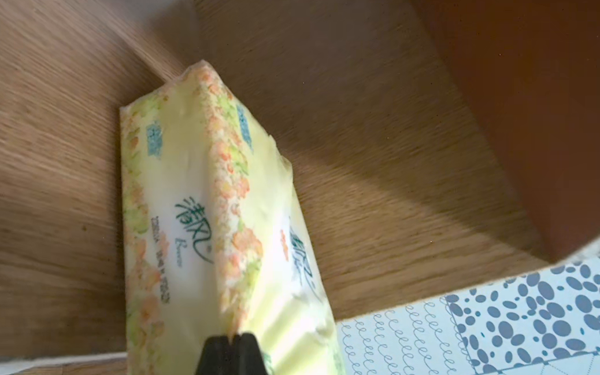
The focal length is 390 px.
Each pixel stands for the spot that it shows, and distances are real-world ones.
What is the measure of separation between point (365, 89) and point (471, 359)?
54.4cm

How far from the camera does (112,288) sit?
13.0 centimetres

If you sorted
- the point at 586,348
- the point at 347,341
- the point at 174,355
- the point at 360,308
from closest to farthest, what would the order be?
1. the point at 174,355
2. the point at 360,308
3. the point at 586,348
4. the point at 347,341

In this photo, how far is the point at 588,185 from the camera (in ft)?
0.398

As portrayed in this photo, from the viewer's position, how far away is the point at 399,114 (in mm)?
224

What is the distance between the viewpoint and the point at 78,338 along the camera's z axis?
112 mm

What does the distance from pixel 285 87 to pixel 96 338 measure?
18.1 cm

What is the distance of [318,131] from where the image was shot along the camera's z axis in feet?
0.783

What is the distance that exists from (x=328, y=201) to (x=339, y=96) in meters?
0.061

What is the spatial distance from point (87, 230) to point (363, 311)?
0.453 feet

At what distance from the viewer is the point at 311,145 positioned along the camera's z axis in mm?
238

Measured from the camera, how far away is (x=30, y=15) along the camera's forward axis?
0.416 ft

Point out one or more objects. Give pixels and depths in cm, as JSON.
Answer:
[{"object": "green-yellow pack", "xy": [192, 232], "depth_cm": 11.7}]

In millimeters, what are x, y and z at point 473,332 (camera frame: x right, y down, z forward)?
(246, 195, 666)

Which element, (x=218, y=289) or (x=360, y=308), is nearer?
(x=218, y=289)

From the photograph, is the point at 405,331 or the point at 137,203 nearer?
the point at 137,203

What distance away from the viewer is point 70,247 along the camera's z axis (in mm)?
117

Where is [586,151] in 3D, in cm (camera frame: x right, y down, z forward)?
(7.0, -1.0, 11.3)
